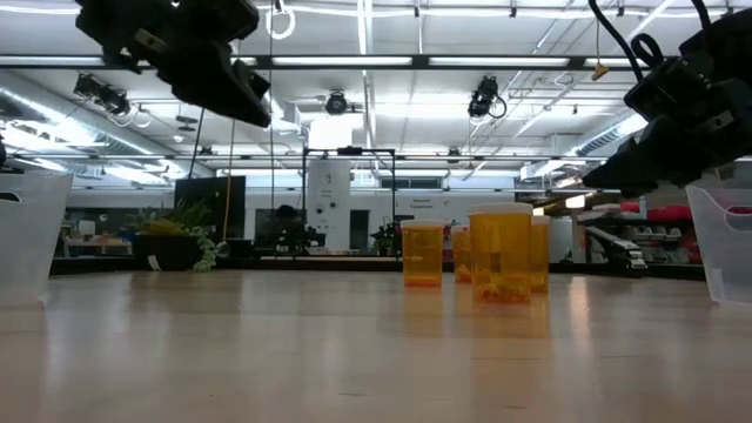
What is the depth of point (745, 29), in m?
0.358
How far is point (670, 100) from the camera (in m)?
0.370
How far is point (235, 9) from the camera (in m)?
0.356
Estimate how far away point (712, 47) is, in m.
0.376
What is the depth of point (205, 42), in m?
0.326
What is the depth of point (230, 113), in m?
0.347
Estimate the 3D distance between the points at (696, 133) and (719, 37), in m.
0.119
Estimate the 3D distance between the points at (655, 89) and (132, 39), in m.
0.462
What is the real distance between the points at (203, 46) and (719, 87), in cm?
41.3
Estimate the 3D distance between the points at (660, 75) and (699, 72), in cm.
2.9
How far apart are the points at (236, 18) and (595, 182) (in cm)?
37.8
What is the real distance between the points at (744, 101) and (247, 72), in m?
0.421
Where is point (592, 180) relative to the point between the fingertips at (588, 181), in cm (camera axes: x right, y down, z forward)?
-0.2, 0.0, -1.1
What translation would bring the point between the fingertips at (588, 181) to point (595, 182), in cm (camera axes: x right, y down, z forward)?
0.0, 0.2, -1.2
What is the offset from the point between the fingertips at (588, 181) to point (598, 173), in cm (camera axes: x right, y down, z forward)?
0.3, -0.7, -1.3
